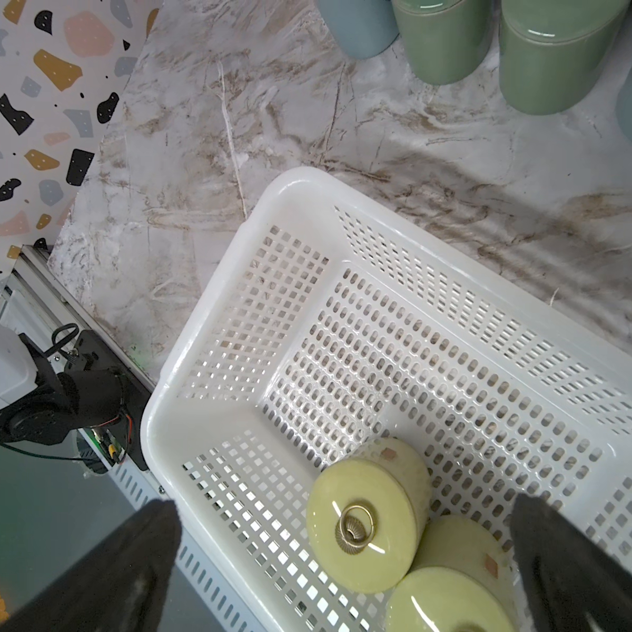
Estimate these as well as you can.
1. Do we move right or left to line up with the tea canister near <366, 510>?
Right.
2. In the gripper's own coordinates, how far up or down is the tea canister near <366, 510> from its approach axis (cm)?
Down: 11.9 cm.
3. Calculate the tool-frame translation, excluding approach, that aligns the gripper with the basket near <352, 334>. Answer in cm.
Right: 0.3 cm, down: 8.5 cm.
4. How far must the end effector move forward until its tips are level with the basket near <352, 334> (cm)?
24.1 cm.
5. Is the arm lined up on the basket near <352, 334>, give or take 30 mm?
No.
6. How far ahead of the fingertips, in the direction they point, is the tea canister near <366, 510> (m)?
0.089 m.
